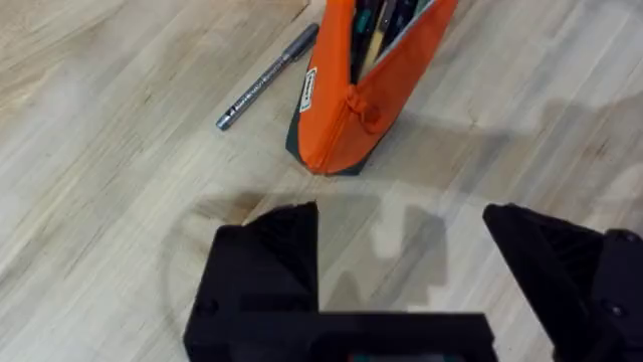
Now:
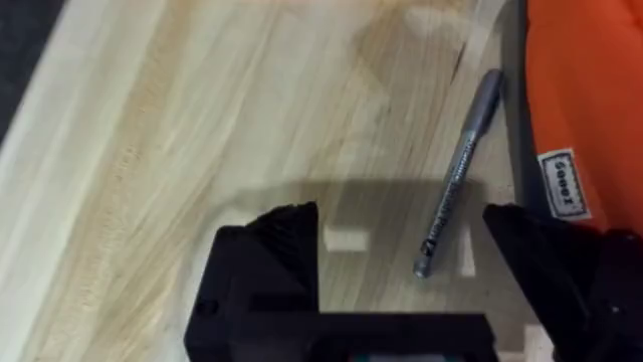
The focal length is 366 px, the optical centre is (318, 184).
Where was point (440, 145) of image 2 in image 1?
[267, 57]
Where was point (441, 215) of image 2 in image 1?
[247, 98]
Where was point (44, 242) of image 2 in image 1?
out of view
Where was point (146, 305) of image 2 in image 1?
[19, 84]
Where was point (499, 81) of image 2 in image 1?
[315, 32]
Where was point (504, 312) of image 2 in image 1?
[262, 167]
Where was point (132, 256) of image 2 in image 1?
[20, 48]
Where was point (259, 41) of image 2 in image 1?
out of view
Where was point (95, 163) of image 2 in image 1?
out of view
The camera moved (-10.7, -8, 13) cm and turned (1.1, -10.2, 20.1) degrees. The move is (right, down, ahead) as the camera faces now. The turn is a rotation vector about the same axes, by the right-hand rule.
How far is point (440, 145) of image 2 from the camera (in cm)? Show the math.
Match in image 1: (267, 57)
Lens distortion: small
With the camera's turn undone = (267, 57) rotated by (-1.1, 10.2, -20.1) degrees = (293, 80)
Disparity in x = 293 - 440 = -147 px
Pixels from centre = 293 - 318 = -25 px
Depth = (focal length * move right - pixels from centre * move ahead) / disparity = (366 * (-10.7) - (-25) * 13) / (-147) = (-3916.2 - (-325)) / (-147) = -3591.2 / (-147) = 24.4 cm
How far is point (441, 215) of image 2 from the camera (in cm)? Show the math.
Match in image 1: (247, 98)
Lens distortion: small
With the camera's turn undone = (247, 98) rotated by (-1.1, 10.2, -20.1) degrees = (289, 125)
Disparity in x = 289 - 441 = -152 px
Pixels from centre = 289 - 318 = -29 px
Depth = (focal length * move right - pixels from centre * move ahead) / disparity = (366 * (-10.7) - (-29) * 13) / (-152) = (-3916.2 - (-377)) / (-152) = -3539.2 / (-152) = 23.3 cm
